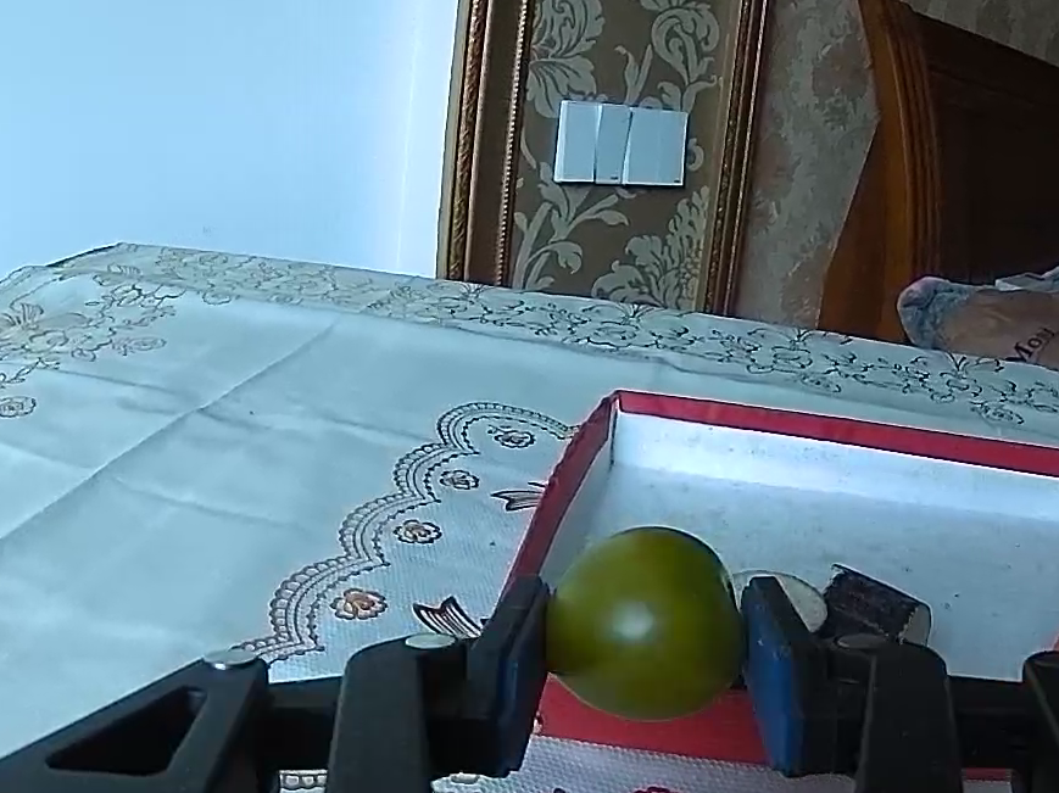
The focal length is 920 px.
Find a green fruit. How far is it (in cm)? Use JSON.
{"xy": [644, 626], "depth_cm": 13.4}
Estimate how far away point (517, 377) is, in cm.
51.2
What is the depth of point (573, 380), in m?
0.519
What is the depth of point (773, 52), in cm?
117.7
